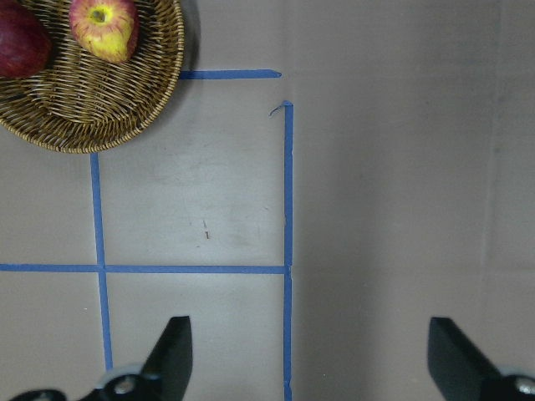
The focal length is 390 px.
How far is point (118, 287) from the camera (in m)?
0.490
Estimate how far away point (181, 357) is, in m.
0.133
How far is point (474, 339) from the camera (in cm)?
48.5
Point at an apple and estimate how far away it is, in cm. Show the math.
Position in the image: (104, 25)
Endpoints: (71, 31), (137, 31)
Size in pixels = 137 - 71 = 66 px
True size: about 6.4 cm
Depth = focal length * true size / size in pixels = 390 * 6.4 / 66 = 37.8 cm
